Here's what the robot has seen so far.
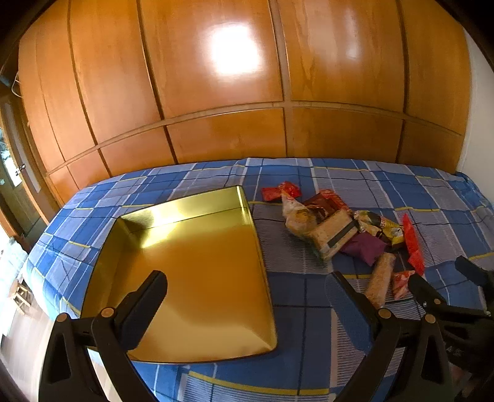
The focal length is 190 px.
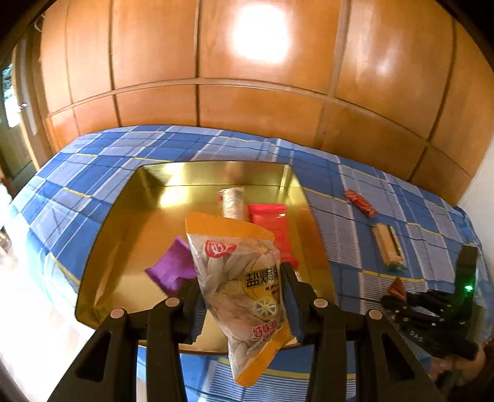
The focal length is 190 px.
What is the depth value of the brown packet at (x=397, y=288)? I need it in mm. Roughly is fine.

185

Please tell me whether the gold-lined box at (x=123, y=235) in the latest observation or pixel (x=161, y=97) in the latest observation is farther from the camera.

pixel (x=161, y=97) in the latest observation

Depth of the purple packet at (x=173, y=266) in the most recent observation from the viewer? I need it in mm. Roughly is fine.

190

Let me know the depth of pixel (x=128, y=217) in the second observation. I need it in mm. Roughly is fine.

268

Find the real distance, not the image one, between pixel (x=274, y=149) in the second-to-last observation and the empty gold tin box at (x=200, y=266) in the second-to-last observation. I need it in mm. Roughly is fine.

412

